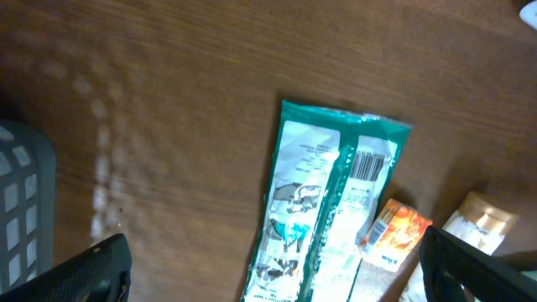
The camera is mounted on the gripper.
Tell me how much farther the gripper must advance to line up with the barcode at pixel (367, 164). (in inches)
7.3 inches

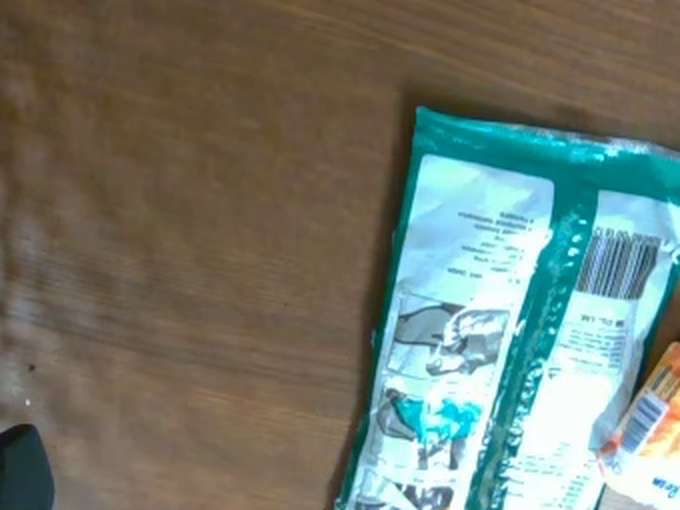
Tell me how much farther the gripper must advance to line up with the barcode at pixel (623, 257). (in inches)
7.3 inches

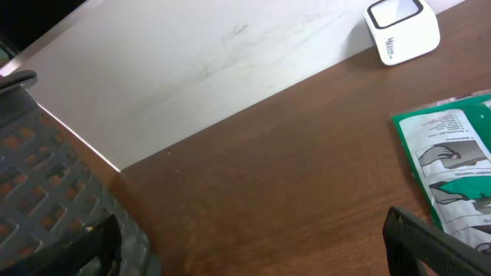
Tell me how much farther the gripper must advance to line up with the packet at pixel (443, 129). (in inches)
6.8 inches

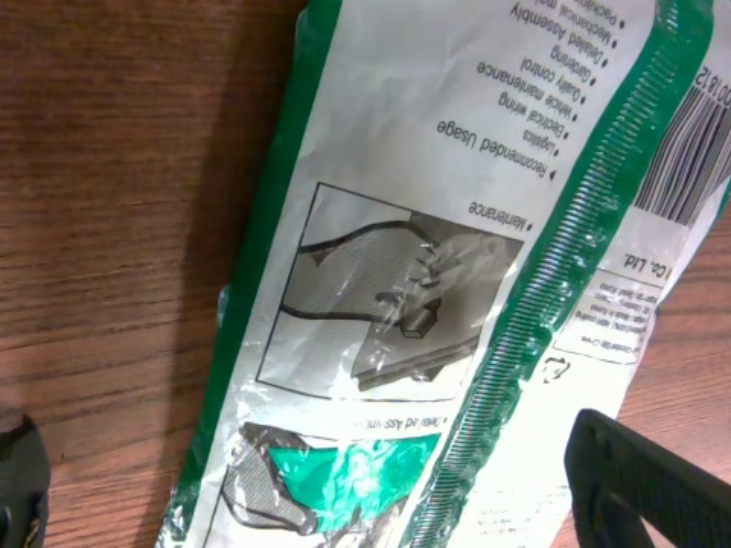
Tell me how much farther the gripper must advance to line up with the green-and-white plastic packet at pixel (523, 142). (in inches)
0.9 inches

